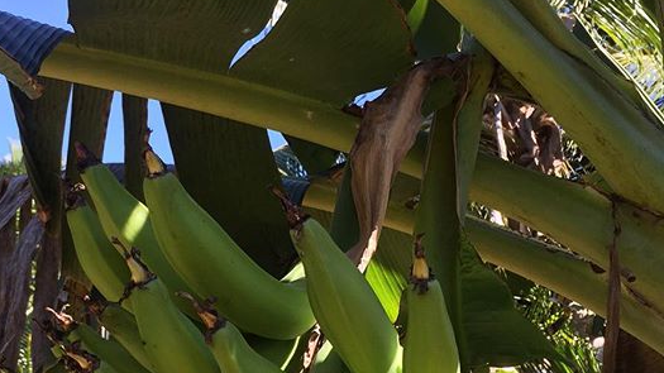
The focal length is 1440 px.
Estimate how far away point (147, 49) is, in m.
1.558
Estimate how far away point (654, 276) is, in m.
1.480
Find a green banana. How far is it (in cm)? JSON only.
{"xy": [192, 367], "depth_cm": 135.6}
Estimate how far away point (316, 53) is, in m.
1.548
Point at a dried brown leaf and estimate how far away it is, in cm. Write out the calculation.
Pixel: (386, 152)
Endpoints: (350, 258), (416, 66)
Apparent span = √((416 - 350)² + (258 - 66)²) = 203 px
Actual span ≈ 20.2 cm
Distance = focal length · actual span / apparent span = 1440 · 20.2 / 203 = 143.3 cm
